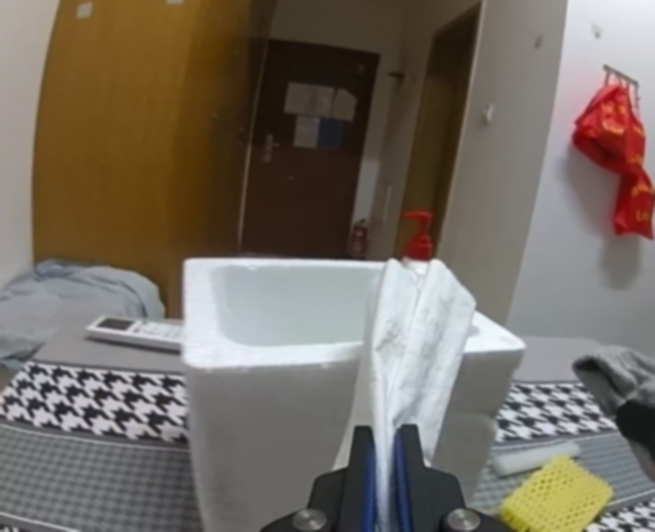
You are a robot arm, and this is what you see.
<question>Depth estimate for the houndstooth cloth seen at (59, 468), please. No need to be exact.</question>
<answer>11 in</answer>
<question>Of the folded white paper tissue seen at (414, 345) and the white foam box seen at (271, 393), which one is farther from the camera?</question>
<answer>The white foam box</answer>
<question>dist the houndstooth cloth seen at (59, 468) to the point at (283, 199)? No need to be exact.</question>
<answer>148 in</answer>
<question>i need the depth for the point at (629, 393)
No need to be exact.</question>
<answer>6 in</answer>
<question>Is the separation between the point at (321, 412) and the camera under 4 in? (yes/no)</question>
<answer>No</answer>
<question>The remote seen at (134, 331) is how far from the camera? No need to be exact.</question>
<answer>20 in</answer>
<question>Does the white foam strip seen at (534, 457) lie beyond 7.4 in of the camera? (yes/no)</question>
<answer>Yes</answer>
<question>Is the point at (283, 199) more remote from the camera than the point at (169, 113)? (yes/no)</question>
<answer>Yes</answer>
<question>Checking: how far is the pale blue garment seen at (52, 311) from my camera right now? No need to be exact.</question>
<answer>43 in</answer>
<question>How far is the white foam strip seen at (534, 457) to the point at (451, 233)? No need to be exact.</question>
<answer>74 in</answer>
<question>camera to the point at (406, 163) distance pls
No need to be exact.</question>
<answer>118 in</answer>
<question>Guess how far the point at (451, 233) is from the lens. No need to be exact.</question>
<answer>83 in</answer>
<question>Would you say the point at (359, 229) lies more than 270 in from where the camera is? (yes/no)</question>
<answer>No</answer>
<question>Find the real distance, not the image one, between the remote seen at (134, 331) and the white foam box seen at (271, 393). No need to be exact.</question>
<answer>16 in</answer>
